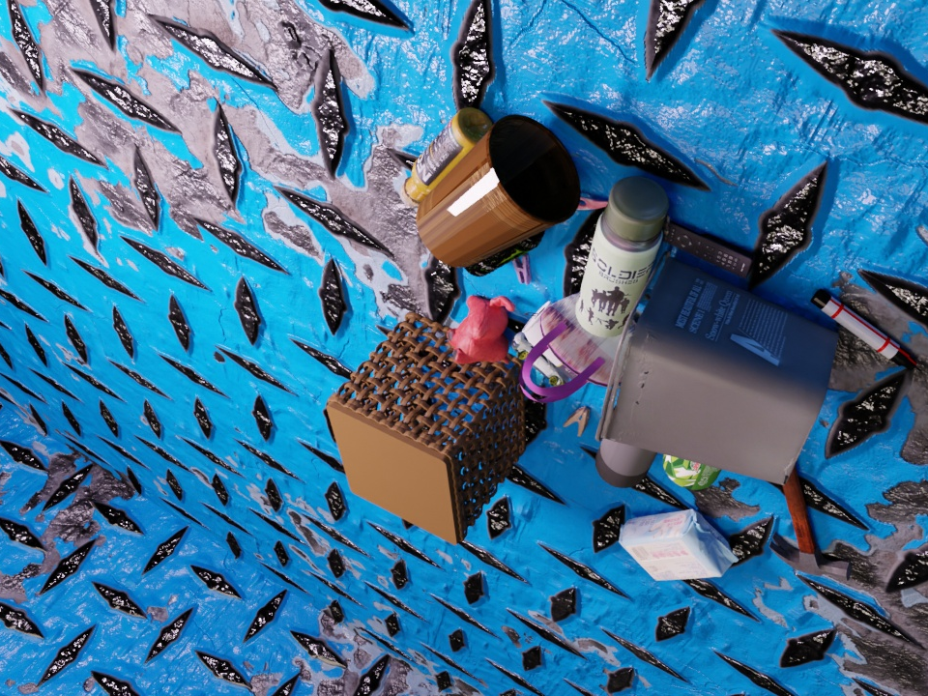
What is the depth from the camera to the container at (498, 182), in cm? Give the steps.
Opposite edges: (560, 140), (440, 260)
True size parallel to the image plane ≈ 19.9 cm
Size in the image = √((560 - 440)² + (260 - 140)²) = 170 px
Focal length ≈ 890 px
Depth = focal length × true size / size in the image = 890 × 19.9 / 170 = 104.2 cm
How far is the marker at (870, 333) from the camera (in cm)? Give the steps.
Opposite edges: (814, 294), (914, 366)
True size parallel to the image plane ≈ 13.7 cm
Size in the image = √((914 - 814)² + (366 - 294)²) = 123 px
Depth = focal length × true size / size in the image = 890 × 13.7 / 123 = 99.1 cm
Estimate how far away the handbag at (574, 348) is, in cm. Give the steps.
Opposite edges: (564, 297), (564, 398)
True size parallel to the image plane ≈ 13.0 cm
Size in the image = 398 - 297 = 101 px
Depth = focal length × true size / size in the image = 890 × 13.0 / 101 = 114.6 cm
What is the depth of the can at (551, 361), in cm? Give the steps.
Opposite edges: (547, 302), (559, 384)
True size parallel to the image plane ≈ 11.6 cm
Size in the image = √((559 - 547)² + (384 - 302)²) = 83 px
Depth = focal length × true size / size in the image = 890 × 11.6 / 83 = 124.4 cm
